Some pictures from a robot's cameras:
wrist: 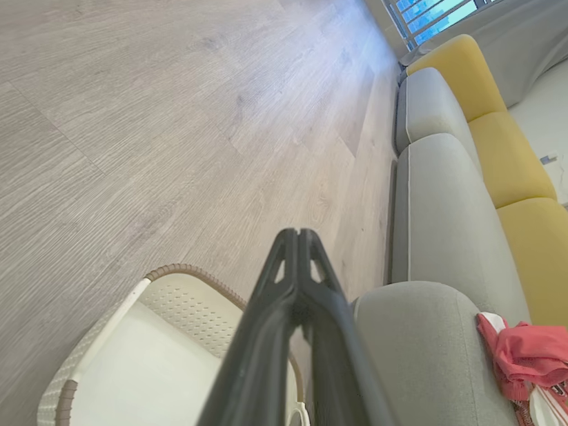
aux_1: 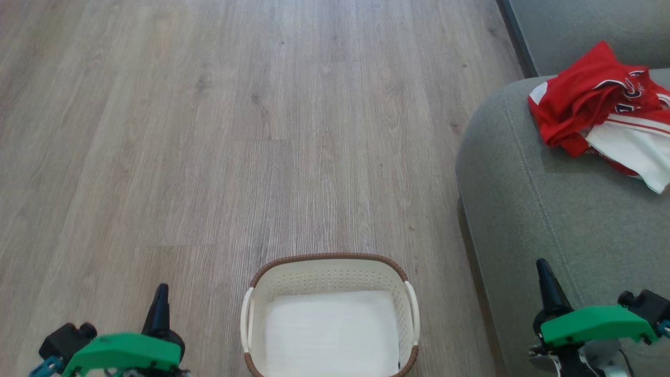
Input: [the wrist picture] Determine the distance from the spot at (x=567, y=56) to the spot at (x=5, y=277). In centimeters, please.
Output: 410.6 cm
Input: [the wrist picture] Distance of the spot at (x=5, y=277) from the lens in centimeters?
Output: 42.2 cm
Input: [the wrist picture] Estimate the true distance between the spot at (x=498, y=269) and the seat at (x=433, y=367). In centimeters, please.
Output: 64.3 cm
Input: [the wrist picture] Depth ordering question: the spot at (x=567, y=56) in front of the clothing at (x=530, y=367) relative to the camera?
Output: no
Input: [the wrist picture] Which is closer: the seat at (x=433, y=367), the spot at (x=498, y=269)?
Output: the seat at (x=433, y=367)
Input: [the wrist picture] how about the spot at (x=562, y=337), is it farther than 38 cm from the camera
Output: yes
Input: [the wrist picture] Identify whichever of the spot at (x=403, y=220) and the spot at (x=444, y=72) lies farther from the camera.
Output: the spot at (x=444, y=72)
